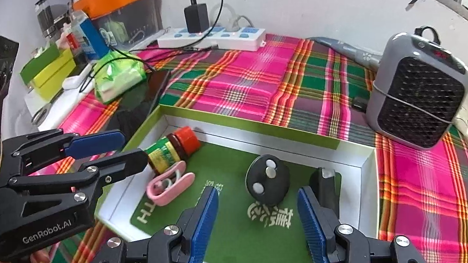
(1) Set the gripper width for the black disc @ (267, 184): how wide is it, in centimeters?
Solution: Just about 3.9 cm.
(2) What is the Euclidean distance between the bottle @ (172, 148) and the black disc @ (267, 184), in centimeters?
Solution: Somewhere around 9.4 cm.
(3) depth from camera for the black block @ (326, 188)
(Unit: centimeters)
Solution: Depth: 15.1 cm.
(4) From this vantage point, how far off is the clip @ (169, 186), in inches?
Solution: About 6.6 in from the camera.
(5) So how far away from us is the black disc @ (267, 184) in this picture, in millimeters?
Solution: Its depth is about 165 mm.
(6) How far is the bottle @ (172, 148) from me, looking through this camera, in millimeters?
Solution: 179 mm from the camera.
